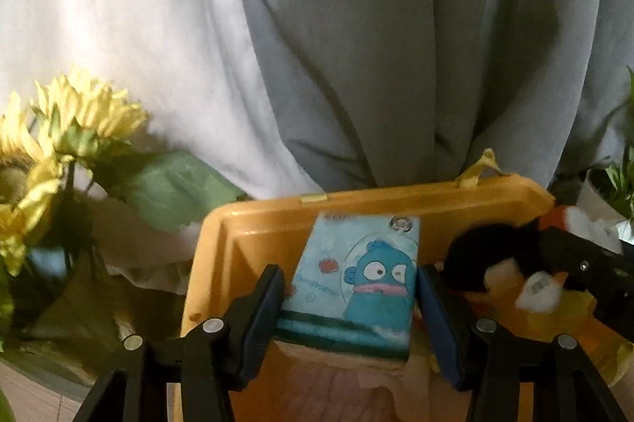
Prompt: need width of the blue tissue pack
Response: Approximately 4.8 cm.

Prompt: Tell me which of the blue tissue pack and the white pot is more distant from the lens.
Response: The white pot lies farther out.

